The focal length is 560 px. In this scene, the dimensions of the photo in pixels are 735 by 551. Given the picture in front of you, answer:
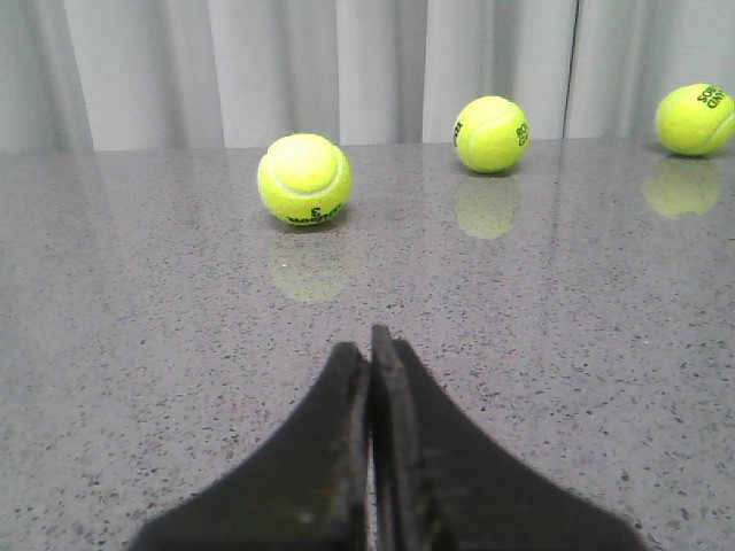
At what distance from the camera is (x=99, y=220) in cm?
47.5

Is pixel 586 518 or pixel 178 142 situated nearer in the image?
pixel 586 518

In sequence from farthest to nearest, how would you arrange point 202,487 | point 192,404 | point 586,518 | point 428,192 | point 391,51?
point 391,51, point 428,192, point 192,404, point 202,487, point 586,518

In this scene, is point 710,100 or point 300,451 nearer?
point 300,451

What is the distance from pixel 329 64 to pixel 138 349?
42.6 centimetres

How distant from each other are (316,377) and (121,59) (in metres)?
0.52

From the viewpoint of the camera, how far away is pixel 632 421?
0.22m

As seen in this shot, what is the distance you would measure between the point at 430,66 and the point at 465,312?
1.266 ft

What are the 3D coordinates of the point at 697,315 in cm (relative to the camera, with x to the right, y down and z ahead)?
(16.7, 3.3, 28.9)

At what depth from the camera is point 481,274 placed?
344 millimetres

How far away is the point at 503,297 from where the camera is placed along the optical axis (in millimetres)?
317

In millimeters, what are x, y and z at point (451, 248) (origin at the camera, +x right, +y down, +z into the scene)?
(57, -1, 384)

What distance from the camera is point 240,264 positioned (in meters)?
0.38

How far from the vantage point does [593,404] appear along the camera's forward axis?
0.23m

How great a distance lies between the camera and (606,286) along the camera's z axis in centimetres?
32.2

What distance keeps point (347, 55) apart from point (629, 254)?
0.38 meters

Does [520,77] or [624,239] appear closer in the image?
[624,239]

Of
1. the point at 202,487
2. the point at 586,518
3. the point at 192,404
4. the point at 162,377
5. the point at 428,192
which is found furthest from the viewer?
the point at 428,192

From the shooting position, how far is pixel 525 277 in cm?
33.9

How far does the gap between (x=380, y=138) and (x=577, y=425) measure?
0.48 meters

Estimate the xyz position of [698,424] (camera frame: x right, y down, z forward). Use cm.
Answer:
(12.7, 6.7, 21.8)

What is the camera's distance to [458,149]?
520mm

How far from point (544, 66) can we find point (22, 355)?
1.793 feet
